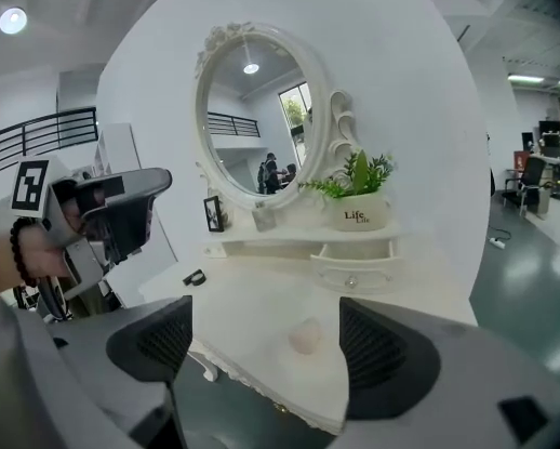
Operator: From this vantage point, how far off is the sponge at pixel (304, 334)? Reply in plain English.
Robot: I'd estimate 8.8 inches.
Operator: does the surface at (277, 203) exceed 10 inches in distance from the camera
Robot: Yes.
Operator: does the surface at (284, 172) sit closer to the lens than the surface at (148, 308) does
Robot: No.
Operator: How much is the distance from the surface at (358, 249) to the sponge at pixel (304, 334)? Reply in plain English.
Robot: I'd say 9.0 inches.
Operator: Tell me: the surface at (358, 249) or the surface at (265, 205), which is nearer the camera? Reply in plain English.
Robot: The surface at (358, 249) sits closer.
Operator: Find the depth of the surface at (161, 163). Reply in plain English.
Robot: The surface at (161, 163) sits about 33.7 inches away.
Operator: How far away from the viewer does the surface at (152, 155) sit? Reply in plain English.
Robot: I'd say 34.8 inches.
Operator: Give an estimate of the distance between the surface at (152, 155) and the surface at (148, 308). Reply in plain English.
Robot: Best guess: 50.0 inches.
